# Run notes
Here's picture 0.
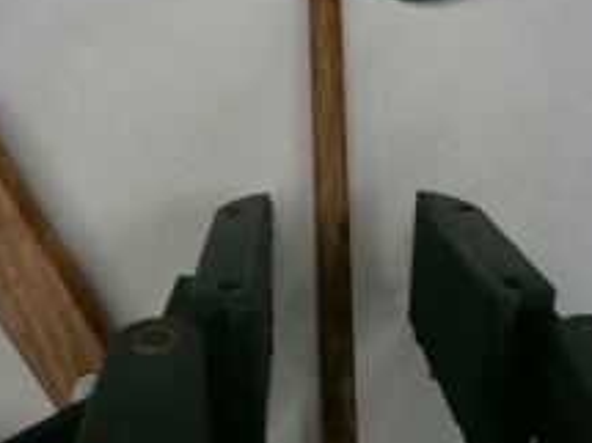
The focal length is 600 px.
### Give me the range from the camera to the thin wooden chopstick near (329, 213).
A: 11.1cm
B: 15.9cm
A

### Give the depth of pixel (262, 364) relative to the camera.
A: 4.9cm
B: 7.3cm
B

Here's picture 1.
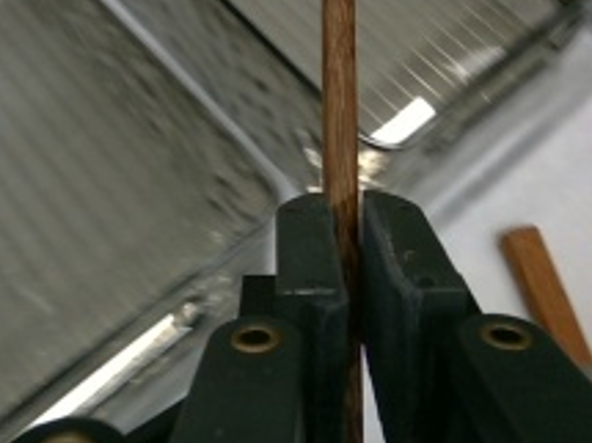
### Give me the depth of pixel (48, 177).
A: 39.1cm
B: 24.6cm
B

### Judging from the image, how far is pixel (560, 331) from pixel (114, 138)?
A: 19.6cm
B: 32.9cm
A

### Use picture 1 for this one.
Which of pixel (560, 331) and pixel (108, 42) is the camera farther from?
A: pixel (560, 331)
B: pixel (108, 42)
B

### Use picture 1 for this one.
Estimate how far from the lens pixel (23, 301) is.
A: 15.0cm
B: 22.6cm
B

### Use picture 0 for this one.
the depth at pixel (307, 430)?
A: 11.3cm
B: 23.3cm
A

